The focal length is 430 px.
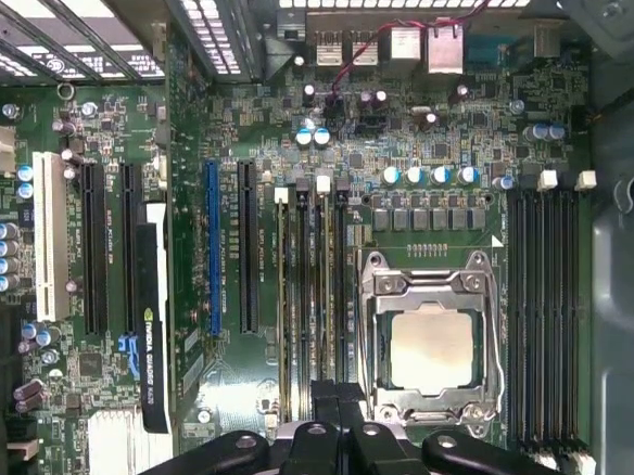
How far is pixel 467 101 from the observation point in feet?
0.763

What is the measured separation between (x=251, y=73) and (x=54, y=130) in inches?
4.09

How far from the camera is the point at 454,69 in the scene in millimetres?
203

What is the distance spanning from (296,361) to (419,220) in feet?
0.325

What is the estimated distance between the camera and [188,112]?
0.180 meters

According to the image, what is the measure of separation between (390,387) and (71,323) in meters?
0.174

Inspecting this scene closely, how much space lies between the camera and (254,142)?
22.9 cm

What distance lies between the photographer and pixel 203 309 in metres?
0.203

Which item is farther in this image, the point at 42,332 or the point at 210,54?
the point at 42,332

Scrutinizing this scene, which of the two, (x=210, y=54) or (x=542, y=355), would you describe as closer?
(x=210, y=54)

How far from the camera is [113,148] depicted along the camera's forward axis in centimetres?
22.6

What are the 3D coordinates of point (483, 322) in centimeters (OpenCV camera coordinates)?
(8.8, 4.5, 22.9)

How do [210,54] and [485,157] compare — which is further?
[485,157]

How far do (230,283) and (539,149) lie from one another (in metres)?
0.182

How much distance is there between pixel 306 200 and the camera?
0.723ft

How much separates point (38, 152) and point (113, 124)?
0.140 ft

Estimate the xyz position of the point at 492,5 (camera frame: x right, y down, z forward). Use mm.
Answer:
(79, -104, 193)

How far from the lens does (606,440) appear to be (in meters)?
0.231

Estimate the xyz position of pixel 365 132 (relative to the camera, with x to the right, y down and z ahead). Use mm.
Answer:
(26, -56, 230)

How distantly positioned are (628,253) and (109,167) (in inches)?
10.69

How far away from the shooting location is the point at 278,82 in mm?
229
